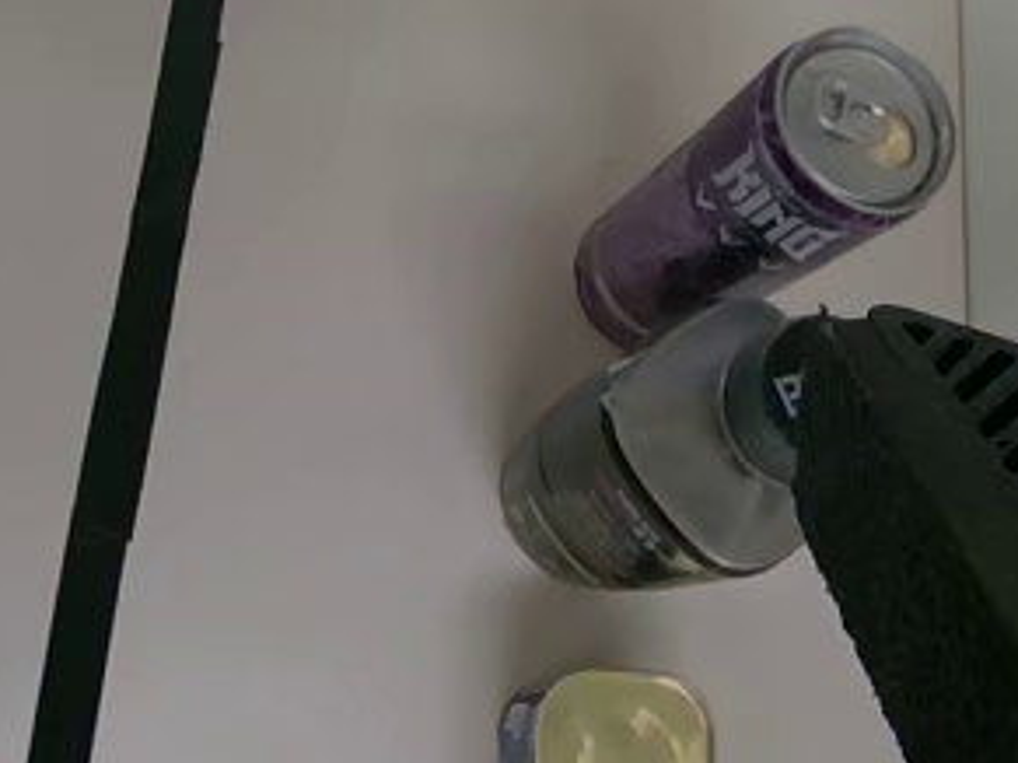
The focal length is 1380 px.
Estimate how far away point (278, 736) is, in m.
0.427
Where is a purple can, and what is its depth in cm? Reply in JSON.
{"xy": [834, 145], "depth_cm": 36.3}
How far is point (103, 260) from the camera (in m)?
0.459
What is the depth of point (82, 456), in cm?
43.8
